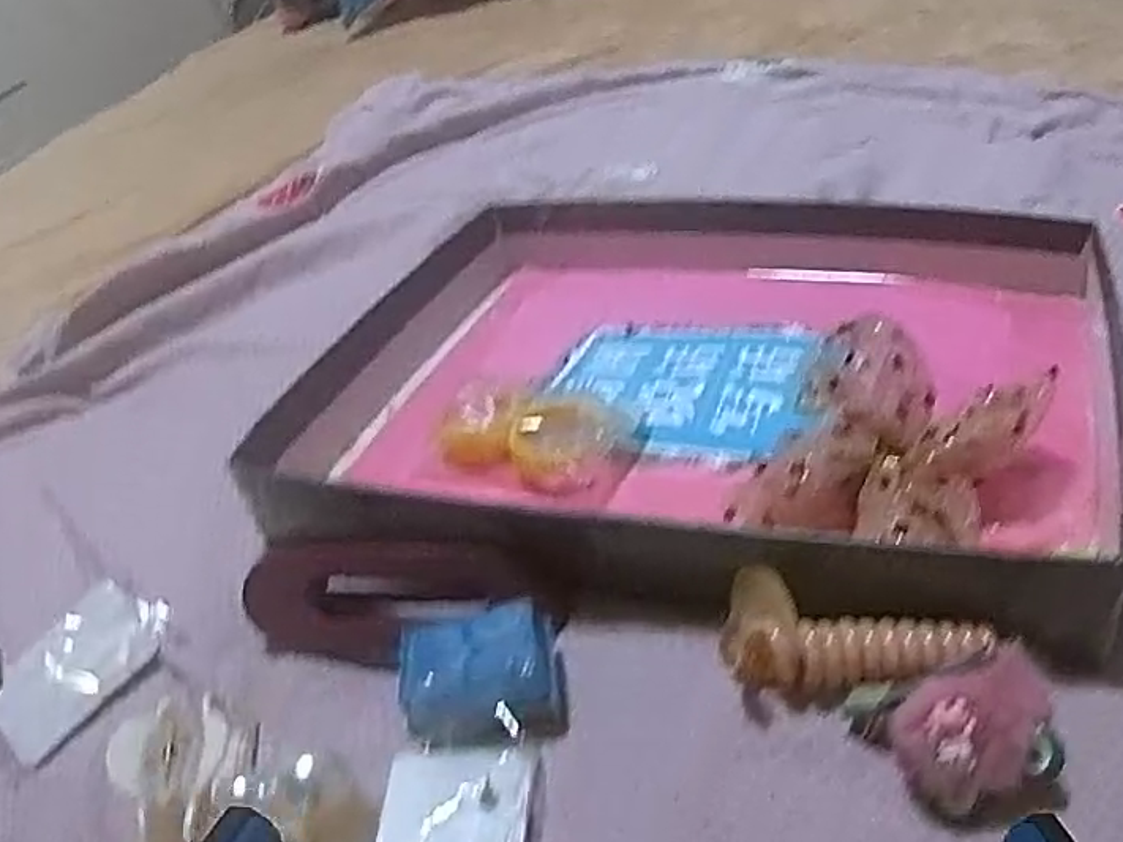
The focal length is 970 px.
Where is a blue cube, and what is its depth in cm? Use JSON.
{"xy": [484, 675], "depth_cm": 26.3}
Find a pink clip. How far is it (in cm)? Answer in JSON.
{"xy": [965, 746], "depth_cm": 21.8}
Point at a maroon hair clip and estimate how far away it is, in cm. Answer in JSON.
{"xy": [365, 596], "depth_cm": 30.5}
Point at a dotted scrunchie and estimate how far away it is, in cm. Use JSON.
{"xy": [886, 446], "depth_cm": 30.8}
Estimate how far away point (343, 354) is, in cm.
39.2
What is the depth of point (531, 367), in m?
0.417
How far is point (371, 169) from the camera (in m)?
0.630
